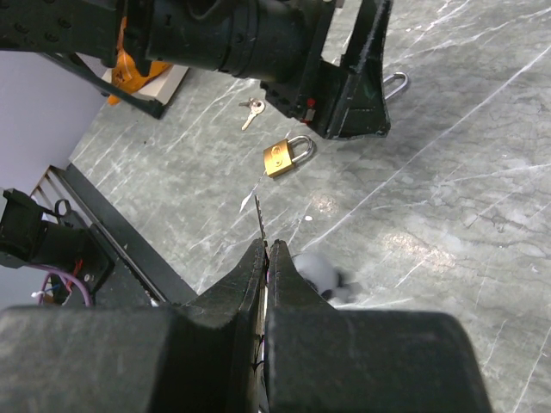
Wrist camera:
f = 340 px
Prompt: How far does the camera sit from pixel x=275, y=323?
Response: 3.3 cm

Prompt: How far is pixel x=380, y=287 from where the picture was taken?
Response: 27.3 cm

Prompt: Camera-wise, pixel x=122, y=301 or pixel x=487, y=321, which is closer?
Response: pixel x=487, y=321

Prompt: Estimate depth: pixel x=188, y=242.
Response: 41.3 cm

